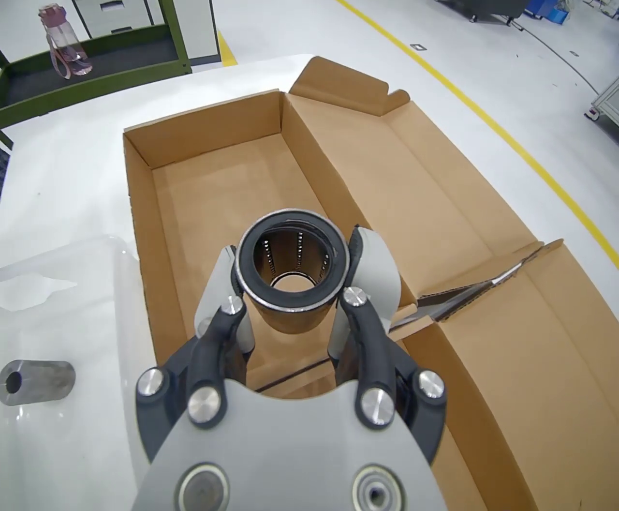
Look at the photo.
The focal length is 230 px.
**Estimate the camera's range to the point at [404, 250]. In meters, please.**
I'd estimate 0.221 meters.

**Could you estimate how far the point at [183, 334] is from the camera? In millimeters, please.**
The point at [183, 334] sits about 232 millimeters away.

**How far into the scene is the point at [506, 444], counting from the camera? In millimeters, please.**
Approximately 152 millimeters.

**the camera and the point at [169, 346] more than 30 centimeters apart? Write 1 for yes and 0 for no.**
0

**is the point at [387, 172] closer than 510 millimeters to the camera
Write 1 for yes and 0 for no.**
1

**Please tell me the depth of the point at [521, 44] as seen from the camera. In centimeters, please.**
The point at [521, 44] sits about 226.9 centimeters away.

